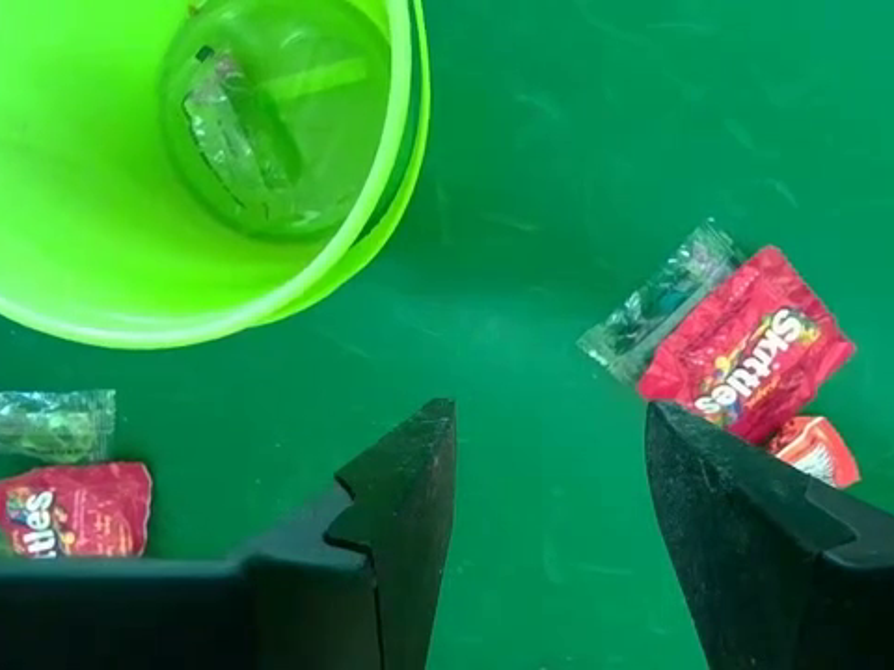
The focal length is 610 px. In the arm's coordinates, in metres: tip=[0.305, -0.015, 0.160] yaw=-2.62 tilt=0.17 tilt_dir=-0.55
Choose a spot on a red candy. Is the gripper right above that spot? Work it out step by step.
Red candy: at (745, 360)
Going straight down, the gripper lands at: (563, 296)
Gap right in the image ≈ 0.079 m
Gap up in the image ≈ -0.026 m
Image right, in the arm's axes = (cos(yaw), sin(yaw)) = (cos(-2.62), sin(-2.62)) = (-0.867, -0.498)
Image up, in the arm's axes = (-sin(yaw), cos(yaw)) = (0.498, -0.867)
Move = gap right × image right + gap up × image up = 0.079 × (-0.867, -0.498) + (-0.026) × (0.498, -0.867) = (-0.081, -0.017) m
Goal = tip + move = (0.305, -0.015) + (-0.081, -0.017) = (0.224, -0.032) m
Length of the move = √((-0.081)² + (-0.017)²) = 0.083 m
Lined up (within 0.02 m)? 0.083 ≥ 0.02, so no
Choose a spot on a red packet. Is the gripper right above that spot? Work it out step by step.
Red packet: at (67, 510)
Going straight down, the gripper lands at: (563, 296)
Gap right in the image ≈ -0.228 m
Gap up in the image ≈ -0.100 m
Image right, in the arm's axes = (cos(yaw), sin(yaw)) = (cos(-2.62), sin(-2.62)) = (-0.867, -0.498)
Image up, in the arm's axes = (-sin(yaw), cos(yaw)) = (0.498, -0.867)
Move = gap right × image right + gap up × image up = -0.228 × (-0.867, -0.498) + (-0.100) × (0.498, -0.867) = (0.148, 0.200) m
Goal = tip + move = (0.305, -0.015) + (0.148, 0.200) = (0.453, 0.185) m
Length of the move = √(0.148² + 0.200²) = 0.249 m
Lined up (within 0.02 m)? 0.249 ≥ 0.02, so no
